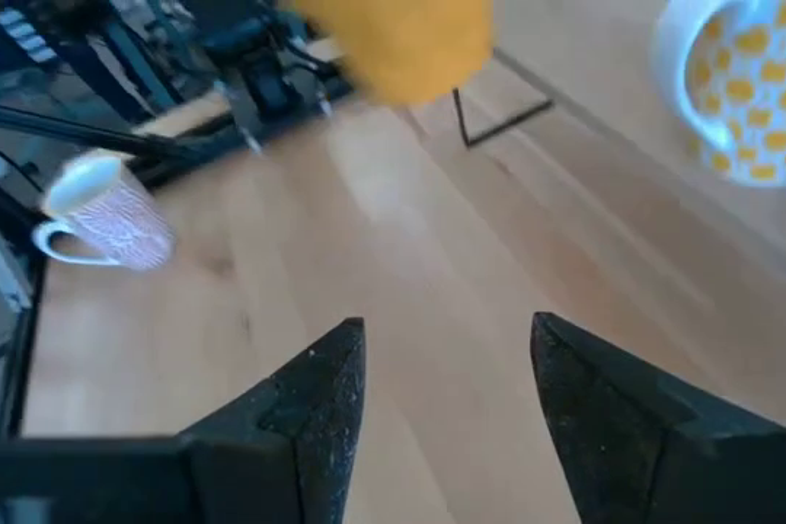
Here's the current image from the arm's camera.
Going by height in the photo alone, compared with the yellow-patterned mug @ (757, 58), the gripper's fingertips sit lower.
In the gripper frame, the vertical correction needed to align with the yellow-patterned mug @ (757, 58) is 6.6 centimeters up.
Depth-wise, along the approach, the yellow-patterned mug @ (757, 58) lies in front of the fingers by 9.1 centimeters.
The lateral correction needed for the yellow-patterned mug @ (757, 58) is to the right.
